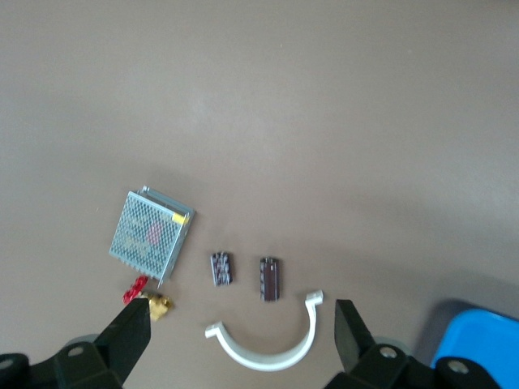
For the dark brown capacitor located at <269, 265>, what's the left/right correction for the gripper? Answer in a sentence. The left/right gap between the gripper fingers and the dark brown capacitor located at <269, 265> measures 2.1 centimetres right.
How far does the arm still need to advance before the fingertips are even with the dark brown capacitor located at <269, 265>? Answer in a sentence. In the pointing direction, the distance still to close between the jaws and the dark brown capacitor located at <269, 265> is 30.2 centimetres.
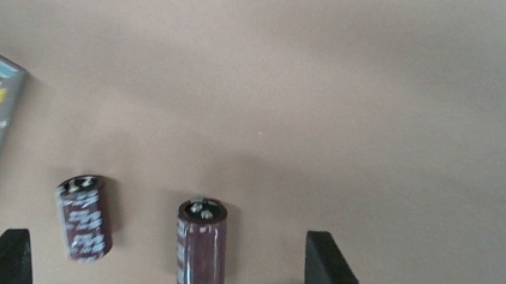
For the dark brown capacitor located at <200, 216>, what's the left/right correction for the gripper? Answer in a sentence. The left/right gap between the gripper fingers and the dark brown capacitor located at <200, 216> measures 1.2 centimetres right.
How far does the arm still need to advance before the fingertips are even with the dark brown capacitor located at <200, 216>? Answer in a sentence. In the pointing direction, the distance still to close between the jaws and the dark brown capacitor located at <200, 216> is 10.9 centimetres.
